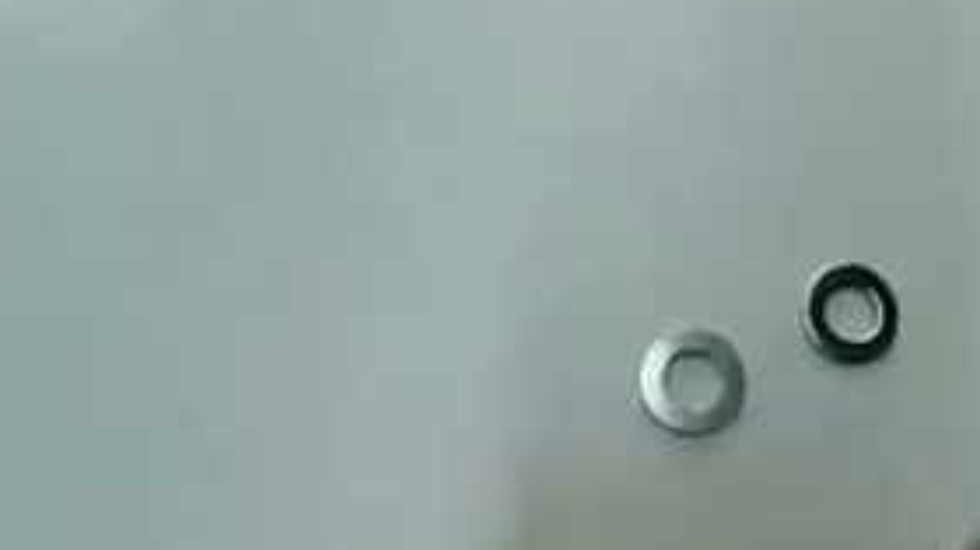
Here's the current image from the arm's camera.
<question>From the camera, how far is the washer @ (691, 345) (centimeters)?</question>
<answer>Depth: 14 cm.</answer>
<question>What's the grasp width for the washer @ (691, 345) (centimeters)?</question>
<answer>2 cm or so.</answer>
